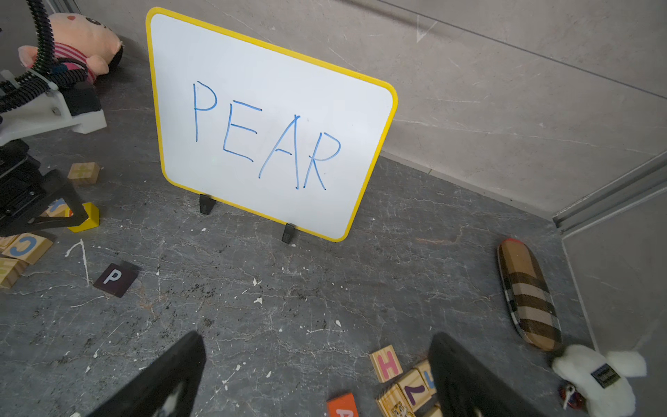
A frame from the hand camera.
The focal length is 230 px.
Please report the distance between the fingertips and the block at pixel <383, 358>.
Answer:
I'd put it at 24.5 cm.
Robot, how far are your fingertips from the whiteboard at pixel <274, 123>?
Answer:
About 25.5 cm.
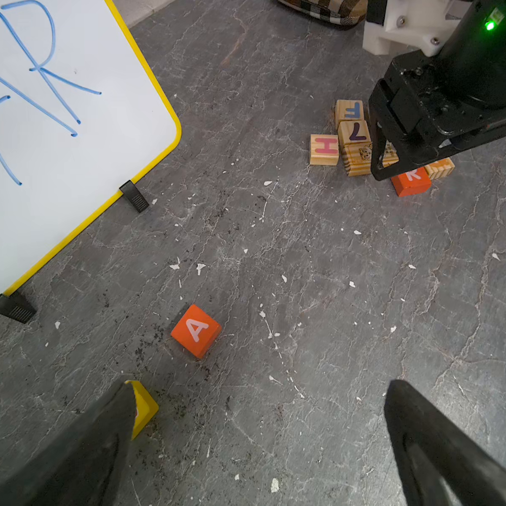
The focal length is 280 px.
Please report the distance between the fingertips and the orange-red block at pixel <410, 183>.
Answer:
I'd put it at 26.2 cm.
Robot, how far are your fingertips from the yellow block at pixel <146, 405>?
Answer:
About 15.5 cm.
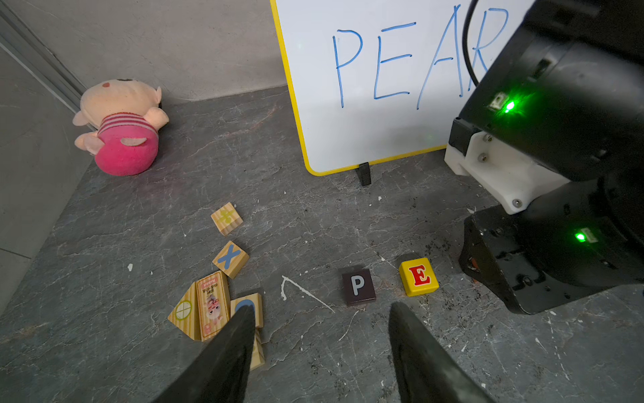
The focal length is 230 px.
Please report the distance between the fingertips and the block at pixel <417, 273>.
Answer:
I'd put it at 16.9 cm.
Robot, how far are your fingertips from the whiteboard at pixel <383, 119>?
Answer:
About 24.8 cm.
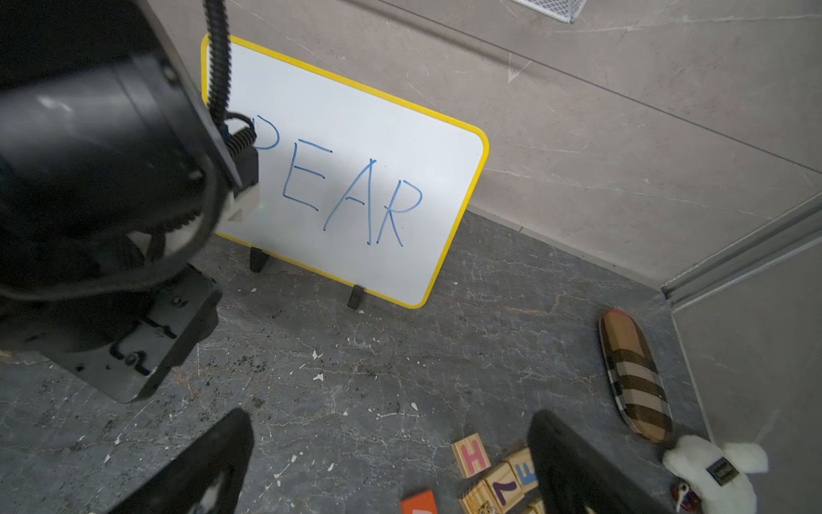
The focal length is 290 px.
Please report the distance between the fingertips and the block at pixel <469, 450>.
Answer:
I'd put it at 25.9 cm.
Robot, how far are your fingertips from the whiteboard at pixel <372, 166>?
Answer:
About 25.3 cm.
